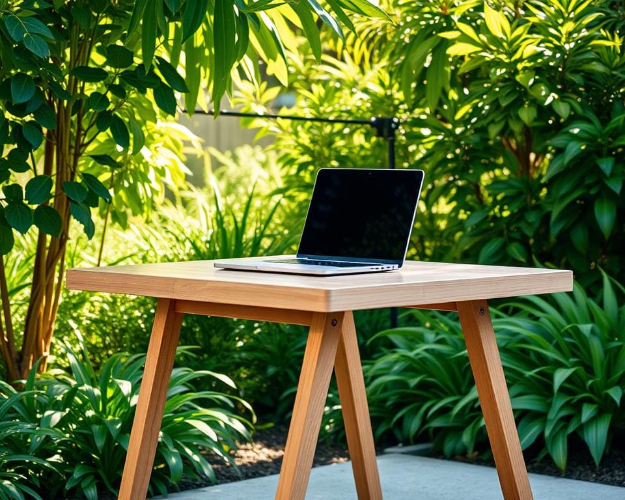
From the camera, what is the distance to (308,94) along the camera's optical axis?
15.8ft

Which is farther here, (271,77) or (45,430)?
(271,77)

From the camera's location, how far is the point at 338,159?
4.65 meters

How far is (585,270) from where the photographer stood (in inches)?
149

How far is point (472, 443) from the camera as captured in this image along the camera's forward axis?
3.18 m

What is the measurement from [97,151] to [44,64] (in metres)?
0.94

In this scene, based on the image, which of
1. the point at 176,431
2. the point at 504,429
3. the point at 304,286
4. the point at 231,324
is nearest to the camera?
the point at 304,286

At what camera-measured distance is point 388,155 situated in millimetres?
3980

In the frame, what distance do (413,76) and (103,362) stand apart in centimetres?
176

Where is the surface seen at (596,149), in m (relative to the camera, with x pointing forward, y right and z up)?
(3.56, 1.08, 0.38)

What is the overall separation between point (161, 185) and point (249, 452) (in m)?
1.21

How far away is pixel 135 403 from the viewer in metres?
2.89

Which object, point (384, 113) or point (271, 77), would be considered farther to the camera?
point (271, 77)

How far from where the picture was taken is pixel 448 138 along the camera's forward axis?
4.08 metres

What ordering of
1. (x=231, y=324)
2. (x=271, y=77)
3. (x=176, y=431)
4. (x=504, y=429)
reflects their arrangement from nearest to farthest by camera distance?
(x=504, y=429) < (x=176, y=431) < (x=231, y=324) < (x=271, y=77)

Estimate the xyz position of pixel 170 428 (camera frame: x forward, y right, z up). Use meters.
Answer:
(2.96, -0.45, -0.56)

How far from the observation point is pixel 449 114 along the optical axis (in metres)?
4.07

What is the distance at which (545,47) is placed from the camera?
3.60m

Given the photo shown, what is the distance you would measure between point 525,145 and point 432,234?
70cm

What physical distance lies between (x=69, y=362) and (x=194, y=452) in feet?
2.21

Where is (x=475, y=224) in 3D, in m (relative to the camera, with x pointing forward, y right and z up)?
(4.00, 0.70, 0.11)

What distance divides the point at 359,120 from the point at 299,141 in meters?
0.49

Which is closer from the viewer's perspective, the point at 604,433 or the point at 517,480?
the point at 517,480
